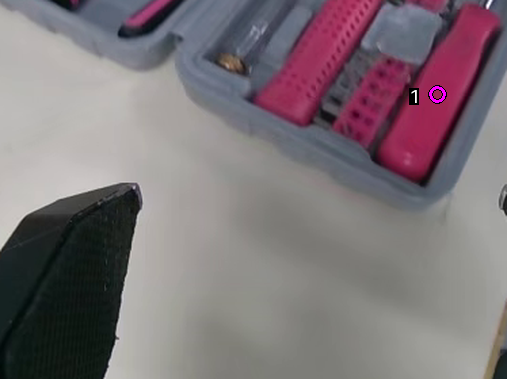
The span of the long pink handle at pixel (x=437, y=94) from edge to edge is 0.8 inches.
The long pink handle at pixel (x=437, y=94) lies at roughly 8.4 inches from the camera.
